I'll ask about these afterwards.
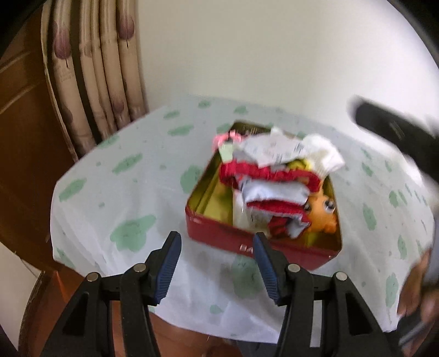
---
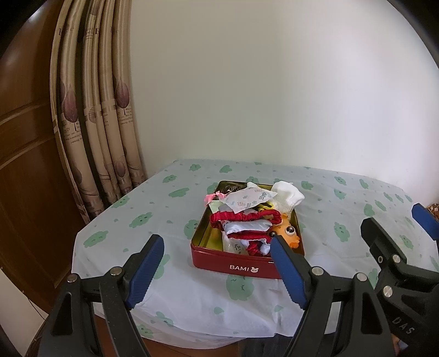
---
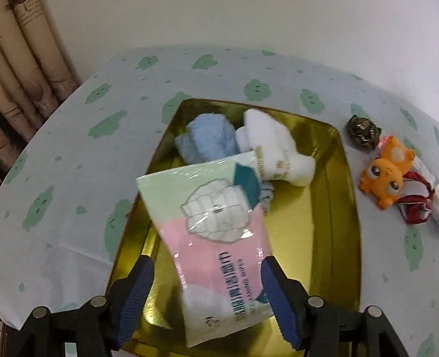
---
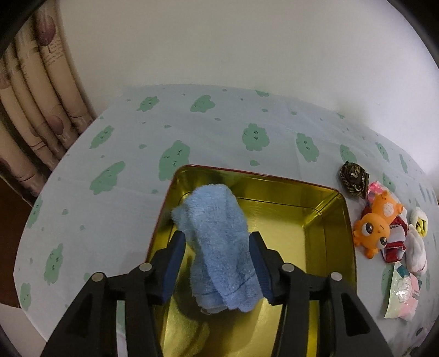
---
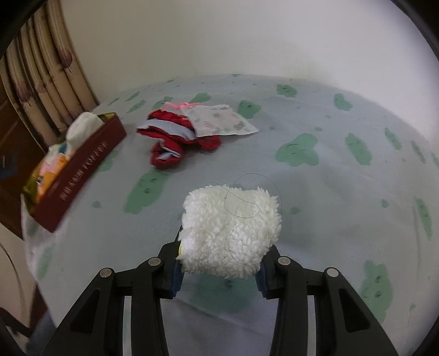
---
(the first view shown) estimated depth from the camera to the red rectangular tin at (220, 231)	15.8cm.
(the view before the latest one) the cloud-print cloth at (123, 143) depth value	24.8cm.
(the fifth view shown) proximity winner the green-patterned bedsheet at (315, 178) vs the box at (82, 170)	The green-patterned bedsheet.
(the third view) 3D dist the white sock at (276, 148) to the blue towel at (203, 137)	6.8cm.
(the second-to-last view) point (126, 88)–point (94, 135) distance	23.3cm.
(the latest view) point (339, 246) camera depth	10.8cm.
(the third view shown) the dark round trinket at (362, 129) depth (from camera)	25.9cm.
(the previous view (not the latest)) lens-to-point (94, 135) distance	26.5cm.
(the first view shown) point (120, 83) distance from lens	53.0cm.
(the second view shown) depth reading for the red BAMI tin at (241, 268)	23.5cm.
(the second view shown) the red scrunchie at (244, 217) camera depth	25.7cm.
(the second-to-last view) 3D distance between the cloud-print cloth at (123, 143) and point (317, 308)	35.8cm.
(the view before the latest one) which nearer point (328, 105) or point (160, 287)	Point (160, 287).
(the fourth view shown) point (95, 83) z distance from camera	36.9cm.
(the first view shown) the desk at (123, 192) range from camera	23.0cm.
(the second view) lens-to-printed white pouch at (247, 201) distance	29.3cm.
